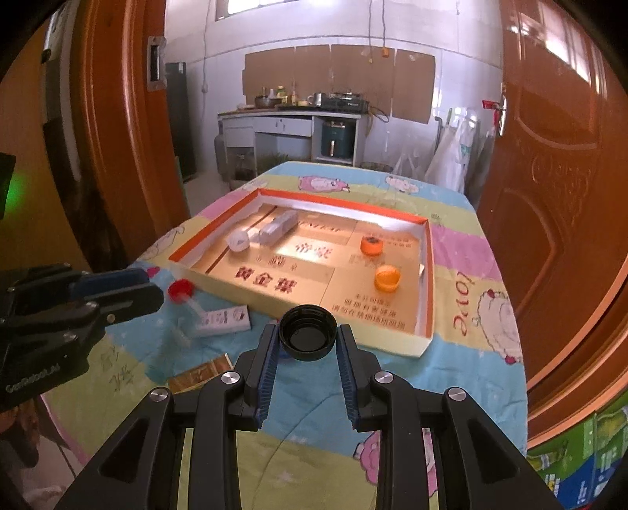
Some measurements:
nearer item, point (281, 72) vs point (291, 275): point (291, 275)
range to point (418, 194): 50.1 centimetres
more distant: point (252, 145) or point (113, 367): point (252, 145)
camera-to-point (219, 365) distance: 17.8 centimetres
straight-line distance point (252, 145) to point (113, 367): 196.7 centimetres
depth at point (333, 75): 159.8 centimetres
